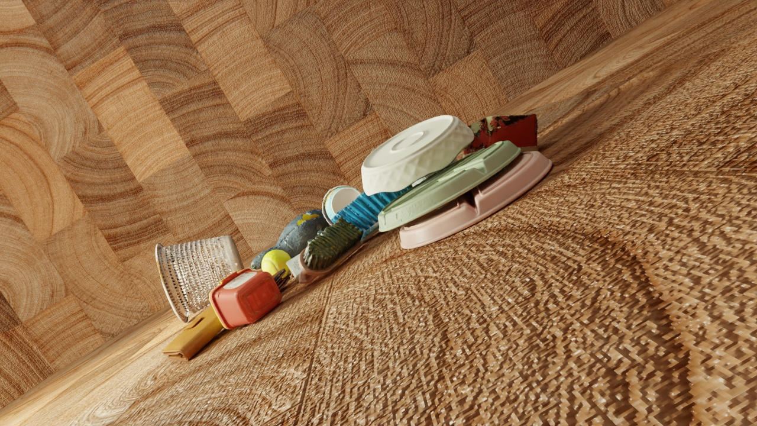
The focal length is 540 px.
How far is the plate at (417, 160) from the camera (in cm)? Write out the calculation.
Edge pixels: (361, 182), (469, 128)
True span across the view ≈ 20.2 cm
Span in the image = sqrt((469 - 361)^2 + (182 - 128)^2) = 121 px
Distance = focal length * true span / span in the image = 540 * 20.2 / 121 = 90.1 cm
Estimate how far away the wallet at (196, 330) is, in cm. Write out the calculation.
Edge pixels: (169, 358), (216, 315)
True span across the view ≈ 10.9 cm
Span in the image = sqrt((216 - 169)^2 + (358 - 315)^2) = 64 px
Distance = focal length * true span / span in the image = 540 * 10.9 / 64 = 92.0 cm
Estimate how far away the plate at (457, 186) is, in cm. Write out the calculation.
Edge pixels: (378, 226), (514, 144)
True span across the view ≈ 22.7 cm
Span in the image = sqrt((514 - 378)^2 + (226 - 144)^2) = 159 px
Distance = focal length * true span / span in the image = 540 * 22.7 / 159 = 77.1 cm
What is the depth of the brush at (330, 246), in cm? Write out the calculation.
Edge pixels: (298, 279), (359, 228)
True span across the view ≈ 13.5 cm
Span in the image = sqrt((359 - 298)^2 + (279 - 228)^2) = 80 px
Distance = focal length * true span / span in the image = 540 * 13.5 / 80 = 91.1 cm
